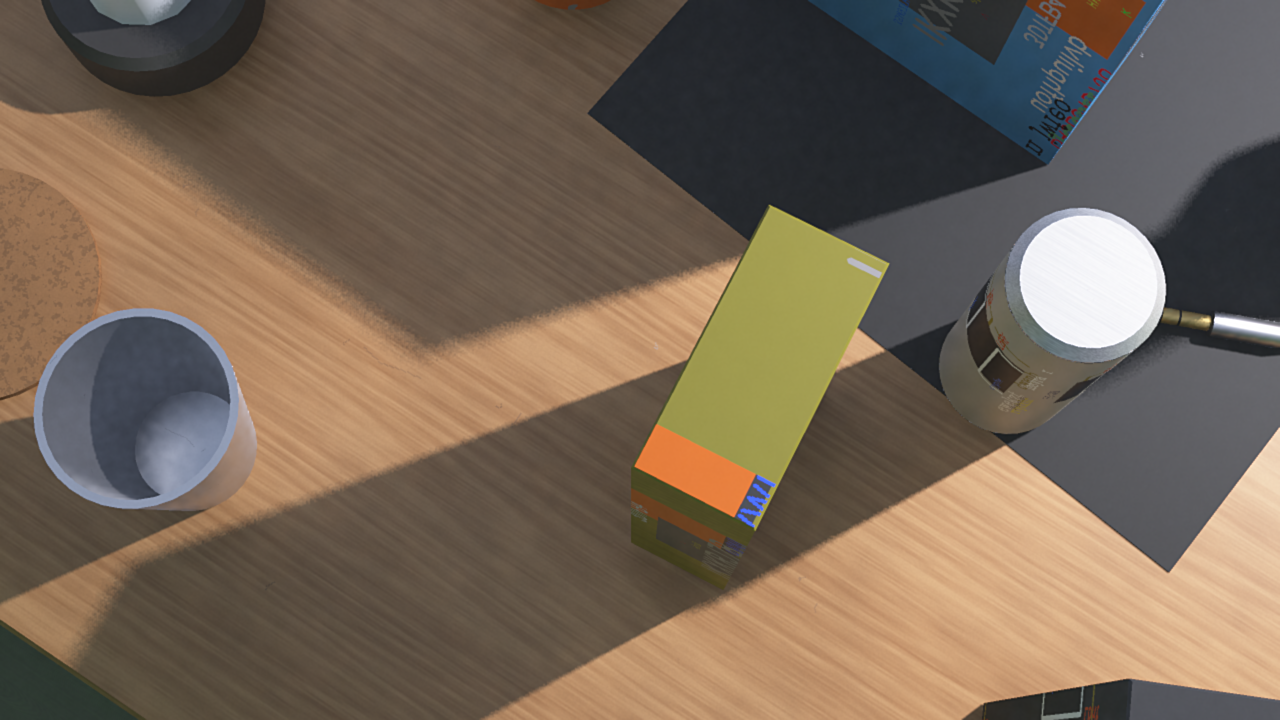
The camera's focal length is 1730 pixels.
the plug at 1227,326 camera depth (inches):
27.2
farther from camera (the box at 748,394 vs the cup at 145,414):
cup
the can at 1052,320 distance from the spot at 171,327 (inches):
12.2
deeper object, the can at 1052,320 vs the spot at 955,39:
spot at 955,39
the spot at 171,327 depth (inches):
24.5
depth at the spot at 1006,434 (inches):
27.2
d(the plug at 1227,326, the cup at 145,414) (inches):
17.1
